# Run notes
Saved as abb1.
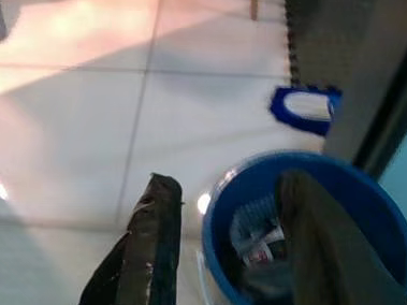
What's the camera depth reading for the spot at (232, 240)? The depth is 65.1 centimetres.
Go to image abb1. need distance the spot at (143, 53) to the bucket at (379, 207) Somewhere around 80.3 centimetres.
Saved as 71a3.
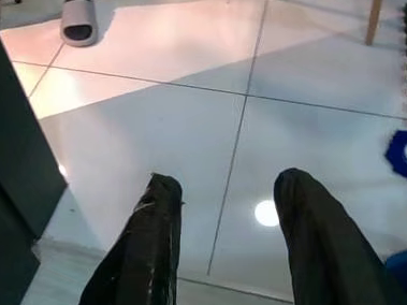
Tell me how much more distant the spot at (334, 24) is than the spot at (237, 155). That's about 27.6 centimetres.
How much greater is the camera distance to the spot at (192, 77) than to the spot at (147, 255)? The spot at (192, 77) sits 104.1 centimetres further back.
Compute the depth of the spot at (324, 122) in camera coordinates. The spot at (324, 122) sits about 103.2 centimetres away.
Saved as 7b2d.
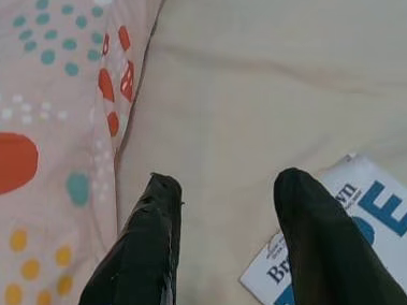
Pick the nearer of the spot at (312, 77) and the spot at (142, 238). the spot at (142, 238)
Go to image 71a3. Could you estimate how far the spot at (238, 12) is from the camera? Maybe 127.6 centimetres.
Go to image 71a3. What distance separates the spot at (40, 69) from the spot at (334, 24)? I get 82.7 centimetres.
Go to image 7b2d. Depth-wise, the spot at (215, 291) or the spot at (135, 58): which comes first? The closer one is the spot at (215, 291).
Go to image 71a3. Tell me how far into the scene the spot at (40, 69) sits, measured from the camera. 111.9 centimetres, roughly.
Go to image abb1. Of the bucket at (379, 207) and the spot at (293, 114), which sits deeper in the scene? That's the spot at (293, 114).
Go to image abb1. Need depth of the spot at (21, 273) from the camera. 82.2 centimetres.
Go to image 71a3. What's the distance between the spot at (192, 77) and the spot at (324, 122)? 34.5 centimetres or so.
